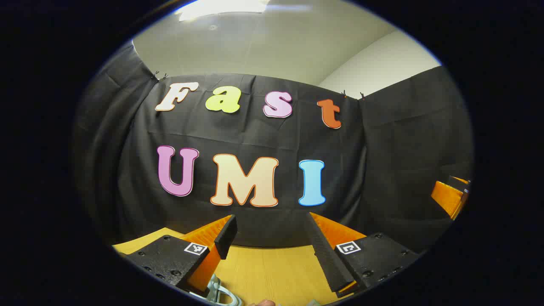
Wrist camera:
So which is further, the spot at pixel (236, 162) or the spot at pixel (271, 55)? Reply in plain English.
I'd go with the spot at pixel (271, 55).
If you stretched a string from the spot at pixel (236, 162) straight to the spot at pixel (268, 67), how long would it be? Reply in plain English.
They're about 2088 mm apart.
How much distance separates the camera from the spot at pixel (187, 137)? Reply in plain English.
632 mm from the camera.
The spot at pixel (198, 69) — depth? Reply in plain English.
Roughly 1795 mm.
Estimate the camera's range to the spot at pixel (268, 67). Reply in plain English.
Looks like 1827 mm.
Say the depth of the spot at pixel (346, 213). Reply in plain English.
It's 693 mm away.
